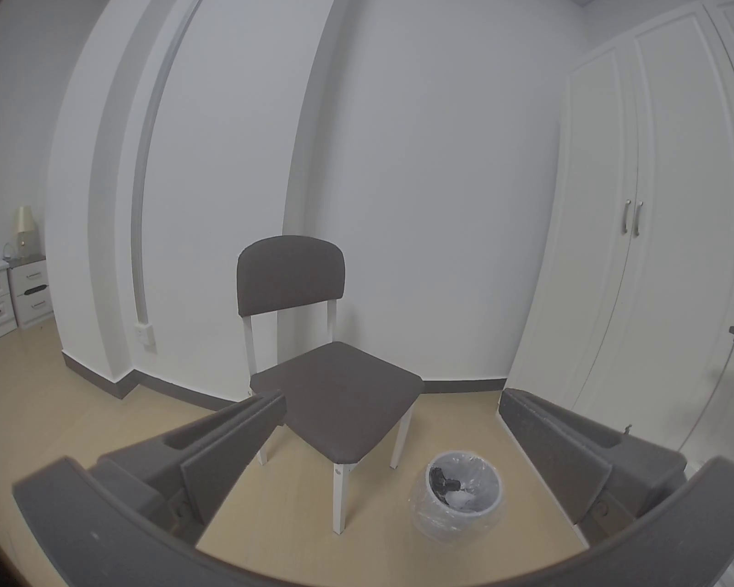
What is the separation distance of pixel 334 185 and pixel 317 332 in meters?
0.68

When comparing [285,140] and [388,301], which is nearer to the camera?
[285,140]

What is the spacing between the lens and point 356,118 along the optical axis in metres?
0.86

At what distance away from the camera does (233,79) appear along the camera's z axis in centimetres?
56.1

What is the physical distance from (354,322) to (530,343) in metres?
0.82

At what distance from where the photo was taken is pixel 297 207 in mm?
844

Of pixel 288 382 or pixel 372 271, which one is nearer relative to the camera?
pixel 288 382

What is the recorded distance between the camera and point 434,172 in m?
0.93

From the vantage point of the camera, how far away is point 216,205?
693mm

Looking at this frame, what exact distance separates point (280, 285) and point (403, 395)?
1.453 ft

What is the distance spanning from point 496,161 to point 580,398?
1.06 metres

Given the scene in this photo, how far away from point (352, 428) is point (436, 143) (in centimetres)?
109.3

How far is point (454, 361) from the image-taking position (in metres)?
1.23

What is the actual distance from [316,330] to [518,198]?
3.907ft

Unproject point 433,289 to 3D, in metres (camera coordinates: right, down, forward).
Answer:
(0.314, -0.017, 1.097)

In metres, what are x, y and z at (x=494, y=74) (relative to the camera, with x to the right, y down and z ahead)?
(0.605, -1.070, 0.770)

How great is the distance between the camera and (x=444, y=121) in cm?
86.1

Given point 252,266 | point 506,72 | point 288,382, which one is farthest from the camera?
point 506,72

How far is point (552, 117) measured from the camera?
0.82 metres

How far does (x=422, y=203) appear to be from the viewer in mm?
974

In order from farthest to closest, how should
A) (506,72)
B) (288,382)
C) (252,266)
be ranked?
(506,72), (288,382), (252,266)

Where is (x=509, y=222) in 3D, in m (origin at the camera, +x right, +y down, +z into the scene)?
(0.699, -0.343, 1.006)
